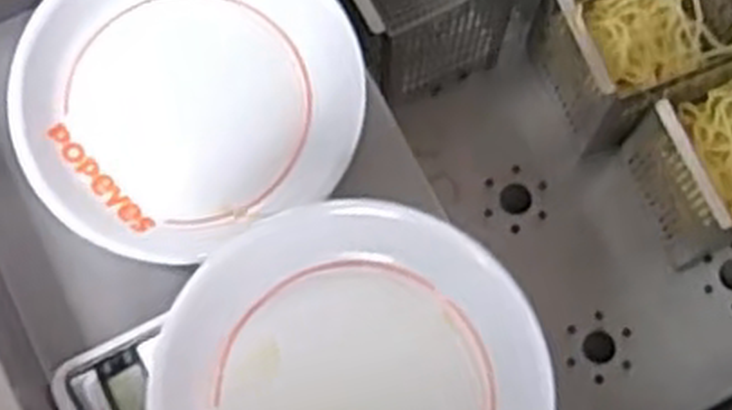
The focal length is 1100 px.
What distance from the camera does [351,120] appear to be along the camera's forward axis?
22.14 inches

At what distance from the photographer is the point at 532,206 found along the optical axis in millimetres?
727

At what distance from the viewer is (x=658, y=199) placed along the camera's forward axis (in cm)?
69.4

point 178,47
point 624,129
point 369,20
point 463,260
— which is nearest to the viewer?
point 463,260

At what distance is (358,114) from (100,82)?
13.6cm

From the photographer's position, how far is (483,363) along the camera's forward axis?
19.93 inches

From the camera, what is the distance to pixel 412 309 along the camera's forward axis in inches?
20.10

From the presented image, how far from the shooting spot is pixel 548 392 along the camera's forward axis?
19.18 inches

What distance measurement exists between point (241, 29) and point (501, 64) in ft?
0.785

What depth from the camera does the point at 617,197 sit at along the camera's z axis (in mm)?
727

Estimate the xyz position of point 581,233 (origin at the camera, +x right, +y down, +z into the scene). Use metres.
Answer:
(0.141, 0.019, 0.723)

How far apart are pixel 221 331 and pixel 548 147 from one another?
311 mm

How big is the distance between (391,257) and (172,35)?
0.570 ft

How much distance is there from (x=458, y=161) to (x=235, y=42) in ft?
0.698

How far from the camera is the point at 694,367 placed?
70.1 centimetres

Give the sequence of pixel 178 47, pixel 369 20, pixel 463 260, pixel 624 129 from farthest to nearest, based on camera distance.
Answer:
pixel 624 129 > pixel 369 20 > pixel 178 47 > pixel 463 260

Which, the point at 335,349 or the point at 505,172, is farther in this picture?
the point at 505,172

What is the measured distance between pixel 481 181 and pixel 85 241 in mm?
292

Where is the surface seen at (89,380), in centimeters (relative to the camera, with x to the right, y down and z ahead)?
(-13.2, 8.4, 52.6)

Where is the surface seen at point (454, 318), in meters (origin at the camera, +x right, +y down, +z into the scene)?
(0.041, 0.052, 0.508)

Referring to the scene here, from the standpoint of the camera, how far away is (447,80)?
0.751 m

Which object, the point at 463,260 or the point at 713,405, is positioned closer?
the point at 463,260

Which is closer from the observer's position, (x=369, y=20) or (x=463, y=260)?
(x=463, y=260)
